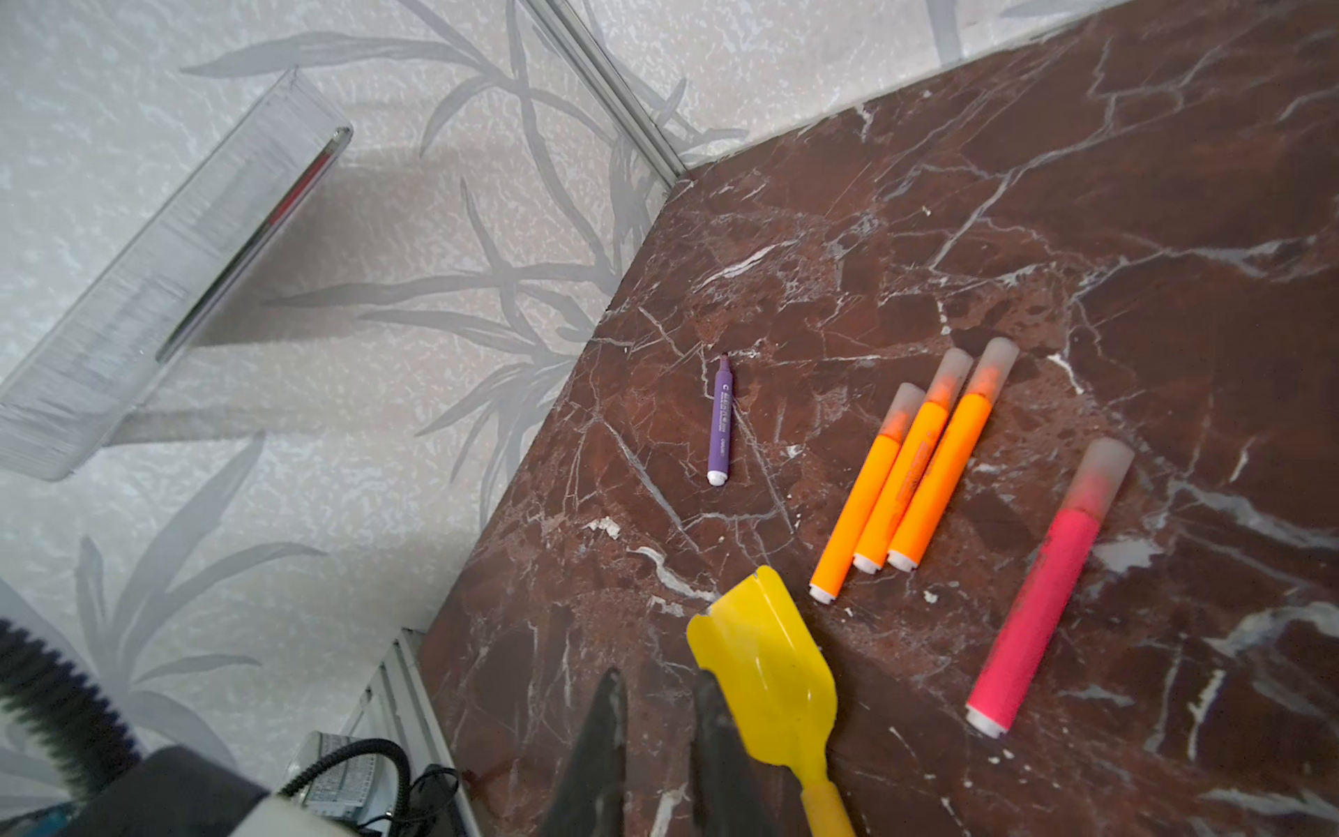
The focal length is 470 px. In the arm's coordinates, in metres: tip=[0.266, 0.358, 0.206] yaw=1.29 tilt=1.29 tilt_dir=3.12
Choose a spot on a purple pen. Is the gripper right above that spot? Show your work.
Purple pen: pixel (718, 460)
Spot straight below the gripper: (940, 785)
Offset right in the image ~ -0.082 m
Offset up in the image ~ 0.197 m
Image right, in the arm's axes = (cos(yaw), sin(yaw)) = (cos(1.29), sin(1.29)) = (0.277, 0.961)
Image up, in the arm's axes = (-sin(yaw), cos(yaw)) = (-0.961, 0.277)
Move = offset right * image right + offset up * image up = -0.082 * (0.277, 0.961) + 0.197 * (-0.961, 0.277) = (-0.212, -0.024) m
New position = tip + move = (0.266, 0.358) + (-0.212, -0.024) = (0.054, 0.334) m
Length of the move = sqrt((-0.212)**2 + (-0.024)**2) = 0.213 m
Lined up (within 0.02 m)? 0.213 >= 0.02, so no
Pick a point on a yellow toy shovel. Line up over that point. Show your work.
Yellow toy shovel: pixel (750, 640)
Spot straight below the gripper: (940, 785)
Offset right in the image ~ -0.074 m
Offset up in the image ~ 0.069 m
Image right, in the arm's axes = (cos(yaw), sin(yaw)) = (cos(1.29), sin(1.29)) = (0.277, 0.961)
Image up, in the arm's axes = (-sin(yaw), cos(yaw)) = (-0.961, 0.277)
Move = offset right * image right + offset up * image up = -0.074 * (0.277, 0.961) + 0.069 * (-0.961, 0.277) = (-0.087, -0.052) m
New position = tip + move = (0.266, 0.358) + (-0.087, -0.052) = (0.179, 0.306) m
Length of the move = sqrt((-0.087)**2 + (-0.052)**2) = 0.101 m
Lined up before moving (within 0.02 m)? 0.101 >= 0.02, so no
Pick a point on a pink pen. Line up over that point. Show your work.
Pink pen: pixel (1043, 597)
Spot straight below the gripper: (940, 785)
Offset right in the image ~ 0.068 m
Offset up in the image ~ 0.056 m
Image right, in the arm's axes = (cos(yaw), sin(yaw)) = (cos(1.29), sin(1.29)) = (0.277, 0.961)
Image up, in the arm's axes = (-sin(yaw), cos(yaw)) = (-0.961, 0.277)
Move = offset right * image right + offset up * image up = 0.068 * (0.277, 0.961) + 0.056 * (-0.961, 0.277) = (-0.035, 0.081) m
New position = tip + move = (0.266, 0.358) + (-0.035, 0.081) = (0.231, 0.439) m
Length of the move = sqrt((-0.035)**2 + 0.081**2) = 0.088 m
Lined up before moving (within 0.02 m)? 0.088 >= 0.02, so no
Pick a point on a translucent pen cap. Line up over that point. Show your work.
Translucent pen cap: pixel (1001, 350)
Spot straight below the gripper: (940, 785)
Offset right in the image ~ 0.105 m
Offset up in the image ~ 0.176 m
Image right, in the arm's axes = (cos(yaw), sin(yaw)) = (cos(1.29), sin(1.29)) = (0.277, 0.961)
Image up, in the arm's axes = (-sin(yaw), cos(yaw)) = (-0.961, 0.277)
Move = offset right * image right + offset up * image up = 0.105 * (0.277, 0.961) + 0.176 * (-0.961, 0.277) = (-0.140, 0.150) m
New position = tip + move = (0.266, 0.358) + (-0.140, 0.150) = (0.126, 0.508) m
Length of the move = sqrt((-0.140)**2 + 0.150**2) = 0.205 m
Lined up before moving (within 0.02 m)? 0.205 >= 0.02, so no
